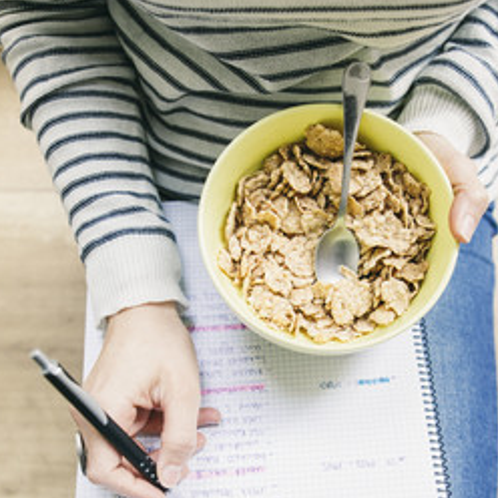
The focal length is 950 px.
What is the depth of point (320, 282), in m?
0.482
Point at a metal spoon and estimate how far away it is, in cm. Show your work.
Pixel: (338, 231)
Edges: (332, 282), (358, 63)
Span in the image = √((358 - 332)² + (282 - 63)²) = 221 px
Real span ≈ 11.3 cm
Depth = focal length · real span / span in the image = 950 · 11.3 / 221 = 48.6 cm
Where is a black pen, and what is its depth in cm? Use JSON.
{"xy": [105, 424], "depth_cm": 48.8}
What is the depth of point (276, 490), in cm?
53.7
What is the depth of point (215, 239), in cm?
49.3
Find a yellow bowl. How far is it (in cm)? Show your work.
Pixel: (292, 133)
Edges: (205, 183), (456, 247)
Span in the image = √((456 - 205)² + (247 - 183)²) = 259 px
Real span ≈ 13.3 cm
Depth = focal length · real span / span in the image = 950 · 13.3 / 259 = 48.8 cm
